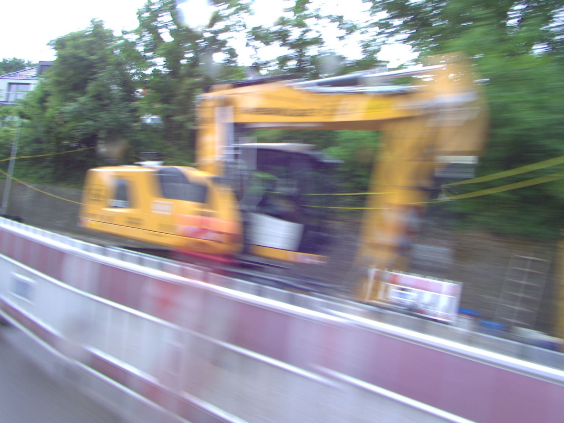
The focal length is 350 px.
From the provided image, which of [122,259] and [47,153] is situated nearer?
[122,259]

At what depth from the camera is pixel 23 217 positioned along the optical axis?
53.6 ft

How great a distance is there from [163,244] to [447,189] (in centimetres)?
363

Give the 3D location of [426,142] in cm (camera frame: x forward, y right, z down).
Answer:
(390, 162, -74)

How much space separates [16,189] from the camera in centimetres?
1708

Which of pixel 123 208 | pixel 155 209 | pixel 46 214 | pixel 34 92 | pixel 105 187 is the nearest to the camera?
pixel 155 209

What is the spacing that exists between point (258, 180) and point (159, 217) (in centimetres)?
213

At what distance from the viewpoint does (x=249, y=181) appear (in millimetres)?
5801

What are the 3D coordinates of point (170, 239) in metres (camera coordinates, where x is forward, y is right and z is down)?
(4.70, -1.50, 0.37)

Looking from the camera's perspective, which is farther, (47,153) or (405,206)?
(47,153)

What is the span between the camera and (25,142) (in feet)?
53.8

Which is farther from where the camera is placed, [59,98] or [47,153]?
[47,153]

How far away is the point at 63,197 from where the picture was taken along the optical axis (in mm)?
15928

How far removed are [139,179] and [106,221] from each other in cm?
106

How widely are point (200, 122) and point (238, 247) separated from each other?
2160 millimetres

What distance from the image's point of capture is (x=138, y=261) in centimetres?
552

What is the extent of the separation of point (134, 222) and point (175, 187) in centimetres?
85

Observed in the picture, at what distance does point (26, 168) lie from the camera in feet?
57.9

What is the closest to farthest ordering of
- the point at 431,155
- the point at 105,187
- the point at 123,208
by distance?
the point at 431,155 → the point at 123,208 → the point at 105,187

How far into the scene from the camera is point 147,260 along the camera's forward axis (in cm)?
506

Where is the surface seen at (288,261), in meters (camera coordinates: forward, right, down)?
(5.39, 0.10, 0.75)

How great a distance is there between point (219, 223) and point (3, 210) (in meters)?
19.7

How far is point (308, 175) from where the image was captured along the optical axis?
568 centimetres
